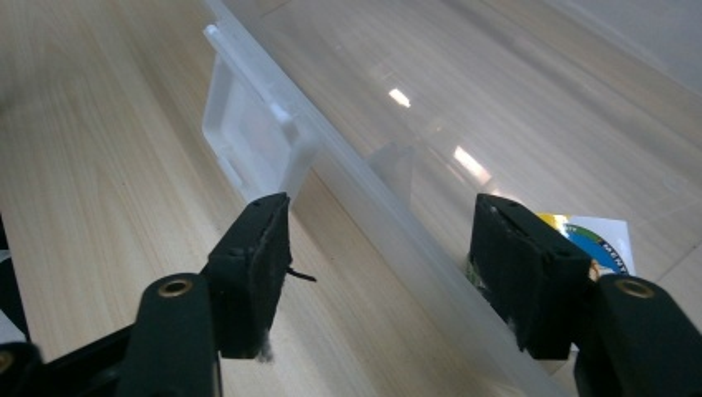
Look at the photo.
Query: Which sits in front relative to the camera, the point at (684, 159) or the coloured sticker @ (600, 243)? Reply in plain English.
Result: Depth-wise, of the point at (684, 159) and the coloured sticker @ (600, 243), the nearer is the coloured sticker @ (600, 243).
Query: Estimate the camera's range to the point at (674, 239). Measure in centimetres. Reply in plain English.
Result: Seen from the camera, the point at (674, 239) lies at a depth of 18.1 cm.
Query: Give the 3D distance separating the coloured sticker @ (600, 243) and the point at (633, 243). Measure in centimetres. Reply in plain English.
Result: The segment joining the coloured sticker @ (600, 243) and the point at (633, 243) has a length of 8.8 cm.
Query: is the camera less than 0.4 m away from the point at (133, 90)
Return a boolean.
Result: True
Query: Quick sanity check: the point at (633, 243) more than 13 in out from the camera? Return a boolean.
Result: False
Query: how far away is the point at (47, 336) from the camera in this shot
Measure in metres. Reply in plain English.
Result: The camera sees the point at (47, 336) at a depth of 0.202 m.
